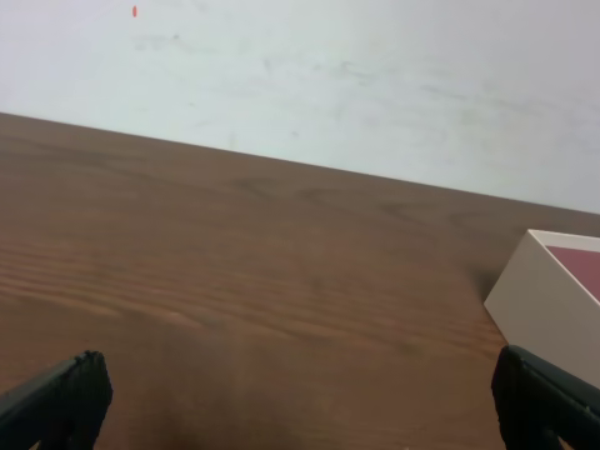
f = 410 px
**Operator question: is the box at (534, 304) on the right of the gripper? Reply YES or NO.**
YES

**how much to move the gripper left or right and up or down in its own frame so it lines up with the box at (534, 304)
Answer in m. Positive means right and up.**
(0.200, -0.133)

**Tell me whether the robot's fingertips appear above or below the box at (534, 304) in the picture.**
below

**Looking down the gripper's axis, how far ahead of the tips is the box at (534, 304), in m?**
0.201

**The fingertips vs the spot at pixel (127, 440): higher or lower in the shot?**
higher

